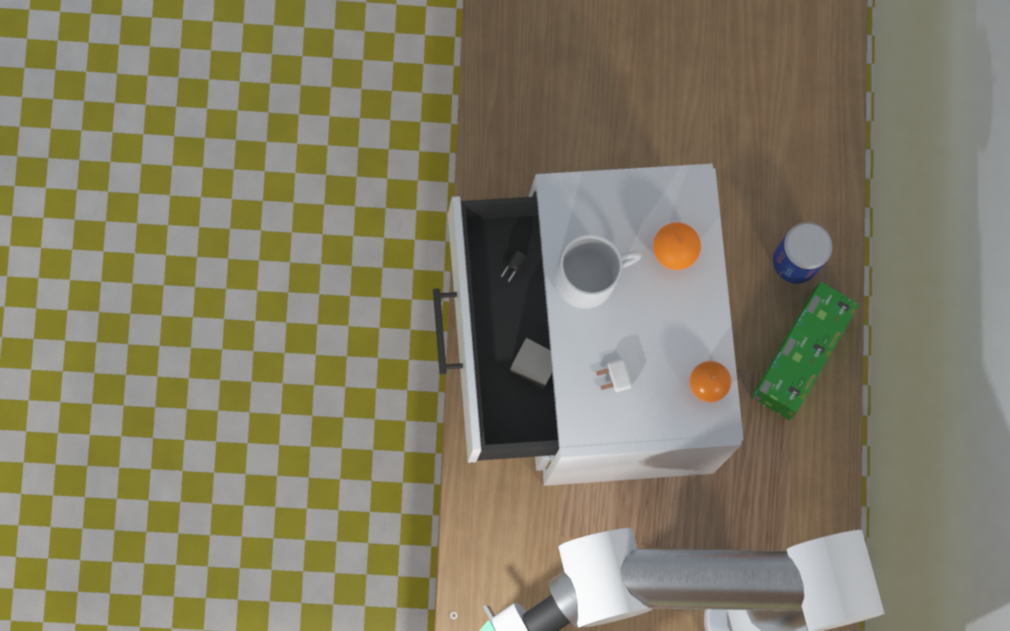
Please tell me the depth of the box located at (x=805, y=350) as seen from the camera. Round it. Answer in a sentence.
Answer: Looking through the camera, the box located at (x=805, y=350) is about 4.1 m away.
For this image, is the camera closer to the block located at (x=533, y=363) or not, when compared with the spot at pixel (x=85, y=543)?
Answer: yes
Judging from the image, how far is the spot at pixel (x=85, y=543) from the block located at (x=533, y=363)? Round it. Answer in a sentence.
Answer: The spot at pixel (x=85, y=543) and the block located at (x=533, y=363) are 1.1 m apart.
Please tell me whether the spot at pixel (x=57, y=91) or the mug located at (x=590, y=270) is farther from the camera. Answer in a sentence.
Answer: Ranking the spot at pixel (x=57, y=91) and the mug located at (x=590, y=270) by depth, the farther comes out as the spot at pixel (x=57, y=91).
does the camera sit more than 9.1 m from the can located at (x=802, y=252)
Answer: no
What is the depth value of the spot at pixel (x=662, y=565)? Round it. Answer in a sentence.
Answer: The distance from the camera to the spot at pixel (x=662, y=565) comes out to 3.7 m.
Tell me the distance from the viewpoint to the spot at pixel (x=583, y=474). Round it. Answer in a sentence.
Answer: From the viewpoint of this photo, the spot at pixel (x=583, y=474) is 4.0 m away.
